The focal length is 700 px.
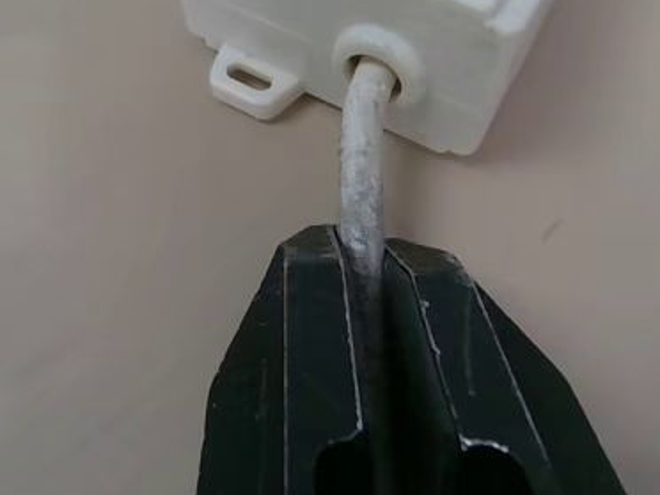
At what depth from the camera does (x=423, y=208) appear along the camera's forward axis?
125 millimetres

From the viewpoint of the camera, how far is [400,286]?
0.266 feet

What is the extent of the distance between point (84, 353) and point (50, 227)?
2.3 cm

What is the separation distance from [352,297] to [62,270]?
0.06m

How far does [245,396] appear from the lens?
65 millimetres

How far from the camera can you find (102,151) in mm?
125

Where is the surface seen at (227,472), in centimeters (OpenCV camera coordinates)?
(-0.9, 1.9, 6.1)

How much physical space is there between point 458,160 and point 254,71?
1.63 inches

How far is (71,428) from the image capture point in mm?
105

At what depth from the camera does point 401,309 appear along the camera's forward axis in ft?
0.26

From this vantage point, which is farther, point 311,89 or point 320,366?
point 311,89

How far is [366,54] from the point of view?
0.10 m

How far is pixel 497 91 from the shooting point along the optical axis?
11.2 cm

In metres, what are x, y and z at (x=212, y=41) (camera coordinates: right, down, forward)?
(-0.022, -0.039, 0.129)

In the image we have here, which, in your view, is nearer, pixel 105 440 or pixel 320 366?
pixel 320 366

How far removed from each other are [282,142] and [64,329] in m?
0.05

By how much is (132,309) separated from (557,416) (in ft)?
0.23

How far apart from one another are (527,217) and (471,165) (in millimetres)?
14

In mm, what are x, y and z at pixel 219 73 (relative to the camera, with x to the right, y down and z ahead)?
(-21, -32, 127)

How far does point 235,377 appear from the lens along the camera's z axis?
0.220 feet
